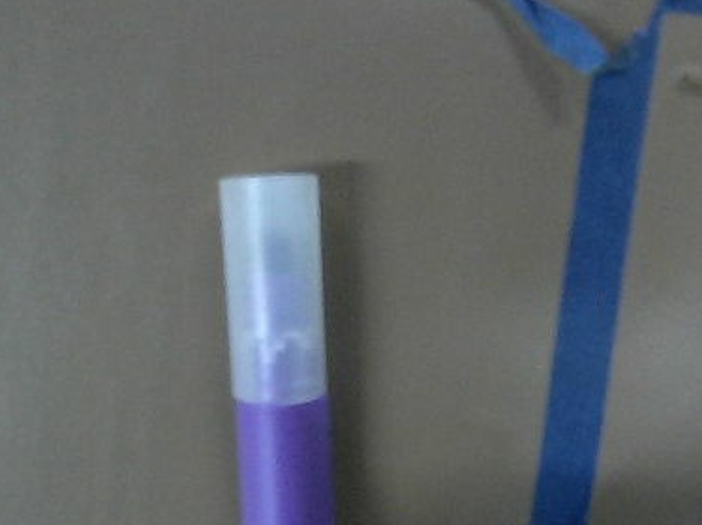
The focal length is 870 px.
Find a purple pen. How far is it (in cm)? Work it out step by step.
Location: (267, 210)
Edge pixels: (240, 490), (330, 485)
Apparent size = √((330 − 240)² + (490 − 485)²) = 90 px
Real size ≈ 1.5 cm
Distance from the camera = focal length × real size / apparent size = 870 × 1.5 / 90 = 14.5 cm
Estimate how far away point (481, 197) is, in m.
0.143
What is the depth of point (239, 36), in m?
0.139
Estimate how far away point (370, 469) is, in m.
0.151
